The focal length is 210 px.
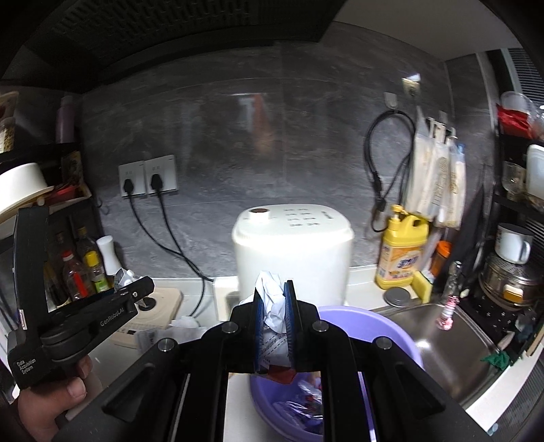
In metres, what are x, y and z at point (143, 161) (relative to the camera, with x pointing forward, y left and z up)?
(0.425, 0.317, 0.178)

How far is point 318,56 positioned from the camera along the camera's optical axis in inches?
14.54

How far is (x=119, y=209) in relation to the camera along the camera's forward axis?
0.467 meters

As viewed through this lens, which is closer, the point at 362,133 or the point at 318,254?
the point at 318,254

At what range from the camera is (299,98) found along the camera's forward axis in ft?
1.347

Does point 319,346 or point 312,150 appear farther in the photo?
point 312,150

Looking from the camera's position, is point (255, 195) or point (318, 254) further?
point (255, 195)

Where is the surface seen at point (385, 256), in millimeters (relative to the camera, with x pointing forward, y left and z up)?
(508, -307, -63)

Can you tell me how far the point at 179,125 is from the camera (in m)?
0.411

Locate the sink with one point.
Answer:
(456,328)

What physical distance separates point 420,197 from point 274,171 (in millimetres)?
383

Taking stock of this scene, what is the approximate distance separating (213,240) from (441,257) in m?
0.702

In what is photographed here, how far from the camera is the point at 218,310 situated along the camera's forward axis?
0.425 meters

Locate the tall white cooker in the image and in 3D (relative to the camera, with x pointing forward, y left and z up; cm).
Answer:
[292,251], at (28.7, -2.9, -2.5)

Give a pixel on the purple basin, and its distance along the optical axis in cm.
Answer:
(391, 328), 21.8 cm

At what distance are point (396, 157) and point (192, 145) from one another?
0.524m

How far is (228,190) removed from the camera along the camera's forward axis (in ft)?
1.574

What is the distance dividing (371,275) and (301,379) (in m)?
0.414

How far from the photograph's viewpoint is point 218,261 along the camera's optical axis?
0.543 m

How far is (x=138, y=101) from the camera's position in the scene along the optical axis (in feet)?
1.222
